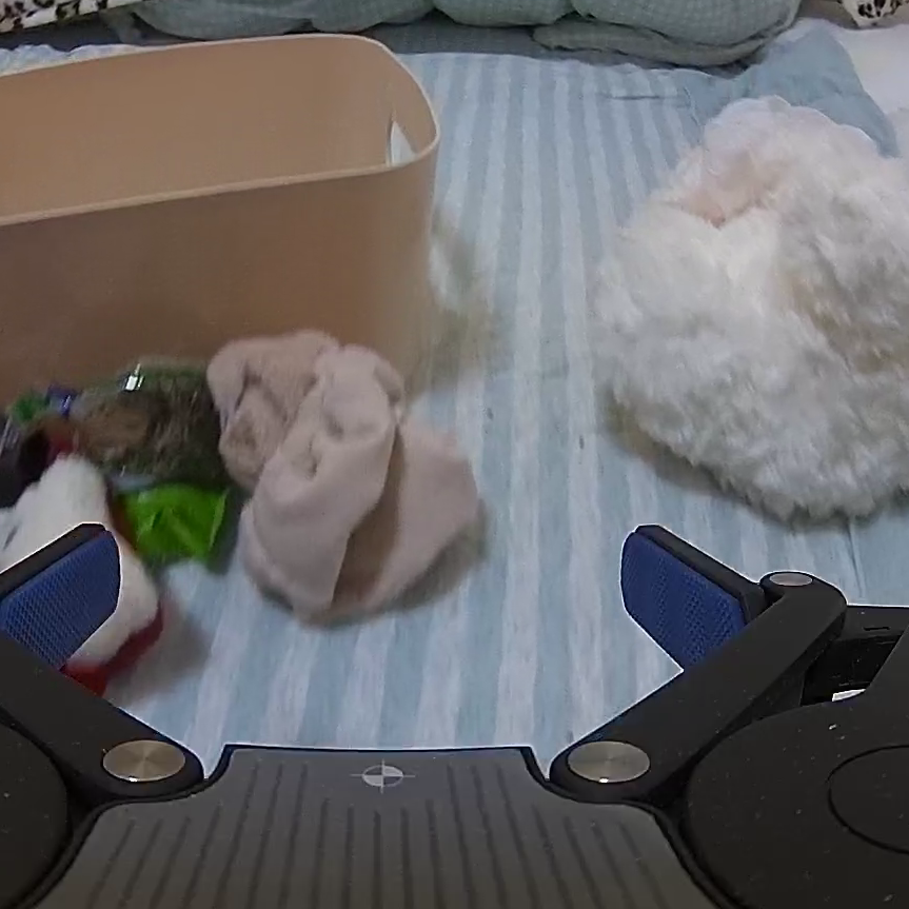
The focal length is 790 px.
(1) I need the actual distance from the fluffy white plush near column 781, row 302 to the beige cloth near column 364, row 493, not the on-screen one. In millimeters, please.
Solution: Around 170 millimeters.
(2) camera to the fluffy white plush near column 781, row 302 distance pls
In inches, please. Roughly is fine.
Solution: Around 11 inches.
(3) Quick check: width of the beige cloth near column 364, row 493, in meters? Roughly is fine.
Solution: Around 0.07 meters.
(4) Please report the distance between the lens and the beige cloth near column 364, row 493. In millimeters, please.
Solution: Around 236 millimeters.
